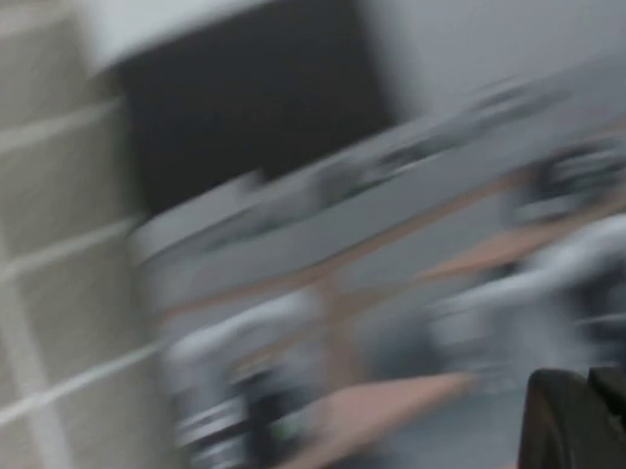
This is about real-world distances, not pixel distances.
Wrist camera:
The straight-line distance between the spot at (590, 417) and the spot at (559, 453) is 0.8 cm.
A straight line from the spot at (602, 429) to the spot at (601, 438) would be 0.3 cm long.
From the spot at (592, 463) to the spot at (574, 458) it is 0.2 cm.
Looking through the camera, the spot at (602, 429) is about 9.0 cm away.
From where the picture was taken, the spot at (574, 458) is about 8.4 cm away.
